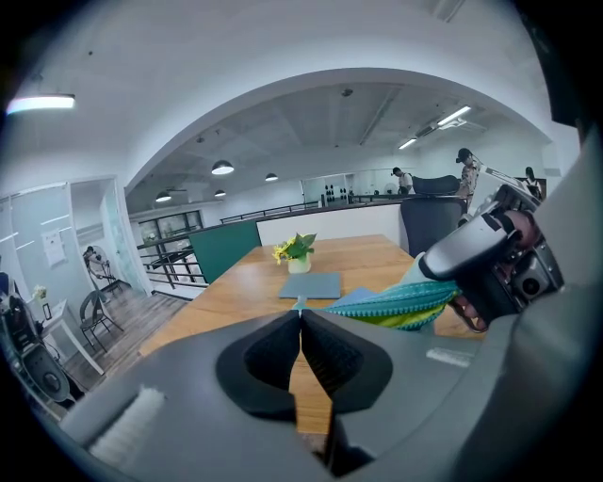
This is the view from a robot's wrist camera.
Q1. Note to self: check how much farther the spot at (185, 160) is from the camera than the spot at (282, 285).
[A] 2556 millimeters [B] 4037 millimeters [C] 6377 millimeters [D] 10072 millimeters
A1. [A]

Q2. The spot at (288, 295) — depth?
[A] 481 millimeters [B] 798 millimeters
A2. [A]

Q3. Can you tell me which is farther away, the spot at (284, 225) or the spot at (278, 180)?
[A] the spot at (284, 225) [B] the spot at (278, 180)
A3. [B]

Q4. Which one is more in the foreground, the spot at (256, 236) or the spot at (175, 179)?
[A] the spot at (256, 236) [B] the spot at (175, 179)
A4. [A]

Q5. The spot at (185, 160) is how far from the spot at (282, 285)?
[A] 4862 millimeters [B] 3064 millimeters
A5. [A]

